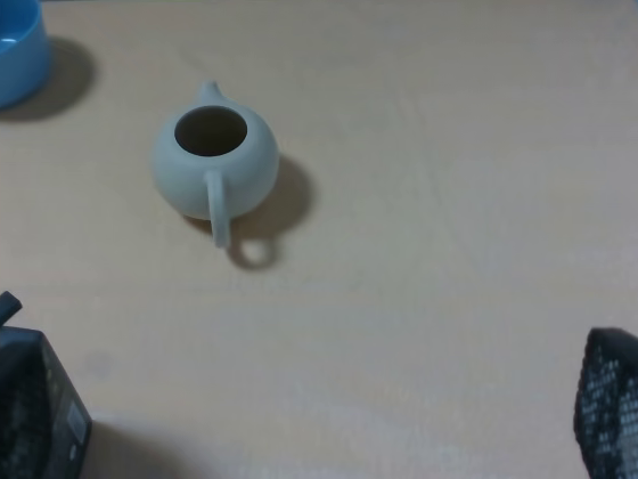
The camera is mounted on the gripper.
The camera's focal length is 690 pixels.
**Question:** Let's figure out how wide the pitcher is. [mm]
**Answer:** 80 millimetres

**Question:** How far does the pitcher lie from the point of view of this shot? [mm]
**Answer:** 436 millimetres

